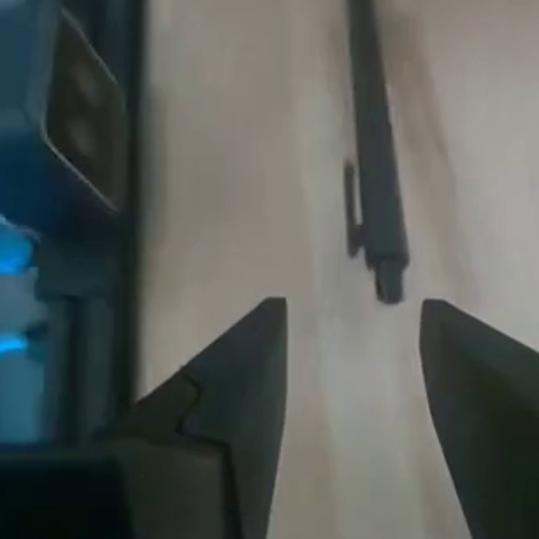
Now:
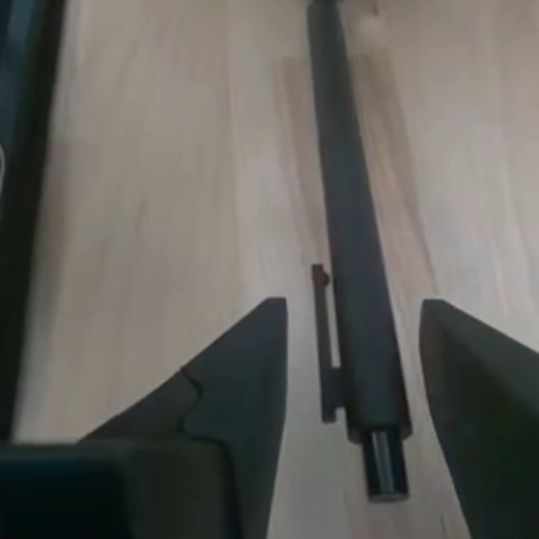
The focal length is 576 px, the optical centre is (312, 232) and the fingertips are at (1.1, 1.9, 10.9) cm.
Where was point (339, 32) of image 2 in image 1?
out of view
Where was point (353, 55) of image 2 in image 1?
[384, 15]
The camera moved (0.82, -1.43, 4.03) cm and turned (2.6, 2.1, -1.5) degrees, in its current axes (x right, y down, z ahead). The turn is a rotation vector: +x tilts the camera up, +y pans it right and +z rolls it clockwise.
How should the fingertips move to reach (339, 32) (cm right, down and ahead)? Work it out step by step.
In image 1: out of view, so can't triangulate
Estimated depth ≈ 16.2 cm
Right of the camera = (x - centre x) × depth / focal length = (339 - 312) × 16.2 / 576 = 0.8 cm
Down from the camera = (y - centre y) × depth / focal length = (32 - 232) × 16.2 / 576 = -5.6 cm
From the fingertips = (right, down, depth) - fingertips = (0.8, -5.6, 16.2) - (1.1, 1.9, 10.9) = (-0.3, -7.5, 5.3) cm
If I closed now, would that point be between the fingertips? no
